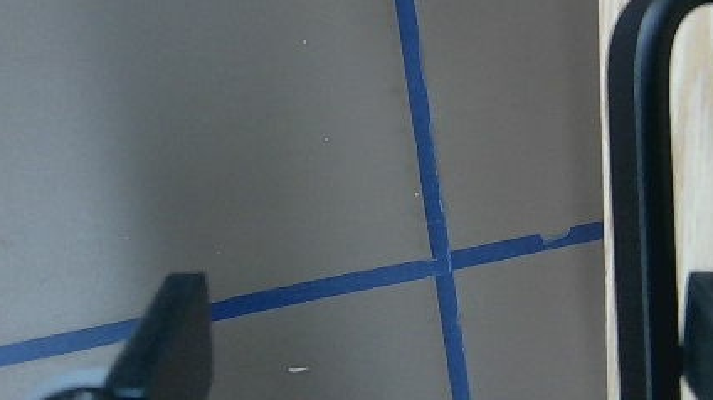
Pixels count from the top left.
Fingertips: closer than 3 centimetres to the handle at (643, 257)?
Nope
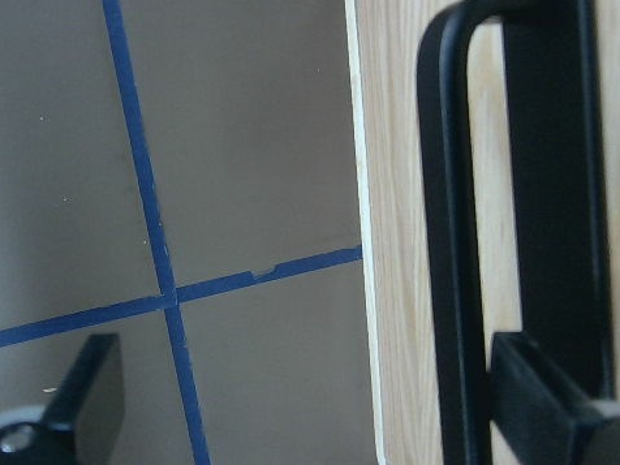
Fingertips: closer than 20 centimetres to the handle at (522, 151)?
Yep
